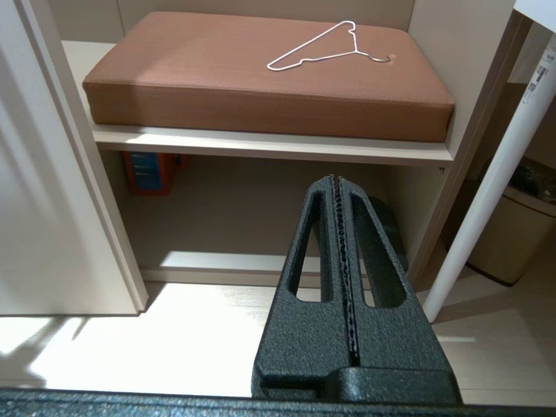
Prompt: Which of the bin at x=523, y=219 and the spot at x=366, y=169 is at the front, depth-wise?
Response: bin at x=523, y=219

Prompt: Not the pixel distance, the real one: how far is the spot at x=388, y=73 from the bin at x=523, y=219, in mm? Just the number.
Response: 477

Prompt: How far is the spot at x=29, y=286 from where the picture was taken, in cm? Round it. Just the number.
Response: 83

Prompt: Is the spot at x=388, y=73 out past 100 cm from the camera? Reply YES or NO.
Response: NO

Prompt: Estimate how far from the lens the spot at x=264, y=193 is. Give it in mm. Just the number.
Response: 1141

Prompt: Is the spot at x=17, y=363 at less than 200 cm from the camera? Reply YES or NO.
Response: YES

